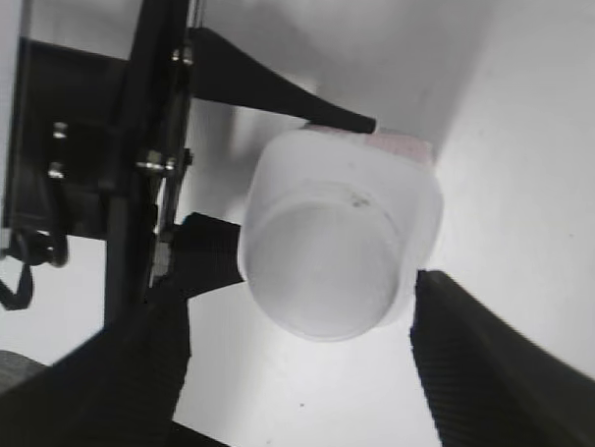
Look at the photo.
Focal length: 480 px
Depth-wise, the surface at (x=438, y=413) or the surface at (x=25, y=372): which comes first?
Pretty sure it's the surface at (x=438, y=413).
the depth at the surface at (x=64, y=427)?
Its depth is about 64 mm.
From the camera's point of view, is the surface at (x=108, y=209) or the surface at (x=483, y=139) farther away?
The surface at (x=483, y=139) is further away.
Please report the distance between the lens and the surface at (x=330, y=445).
It's about 295 mm away.
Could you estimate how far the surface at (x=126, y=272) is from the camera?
The depth is 180 mm.
